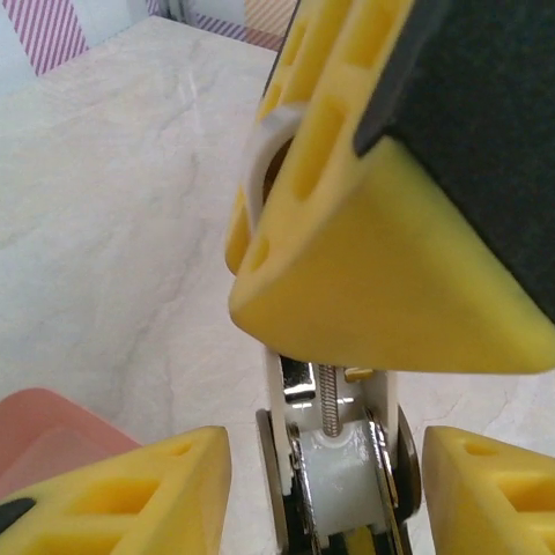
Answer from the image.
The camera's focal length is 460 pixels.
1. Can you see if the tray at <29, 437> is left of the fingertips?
yes
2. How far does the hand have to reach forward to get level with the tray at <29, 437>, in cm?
13
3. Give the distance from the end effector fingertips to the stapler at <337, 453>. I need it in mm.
15
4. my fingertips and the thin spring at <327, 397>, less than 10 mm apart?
no
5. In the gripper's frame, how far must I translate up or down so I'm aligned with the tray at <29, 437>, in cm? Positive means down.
13
